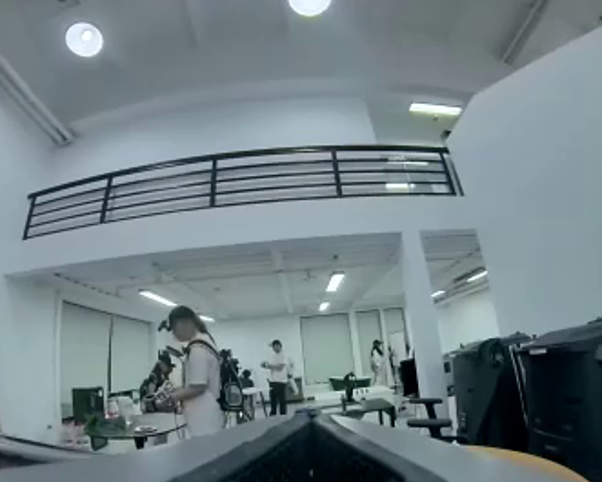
Input: In terms of distance to the camera, which is greater: point (x=106, y=168) or point (x=511, y=62)?
Output: Point (x=511, y=62)
Input: How far is point (x=106, y=168) to point (x=282, y=233)? Round it.
Output: 2.8 m
Input: Please compute the straight-line distance between point (x=497, y=428) and point (x=381, y=379). Round it.
Output: 4.4 m
